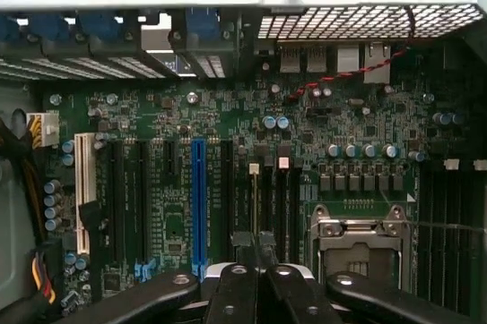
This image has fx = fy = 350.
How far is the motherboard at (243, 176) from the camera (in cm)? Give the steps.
True span ≈ 31.0 cm
Edge pixels: (46, 186), (482, 166)
Span in pixels = sqrt((482 - 46)^2 + (186 - 166)^2) = 436 px
Depth = focal length * true span / span in pixels = 350 * 31.0 / 436 = 24.9 cm
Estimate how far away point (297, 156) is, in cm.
26.1
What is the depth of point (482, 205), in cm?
26.2
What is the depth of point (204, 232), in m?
0.26
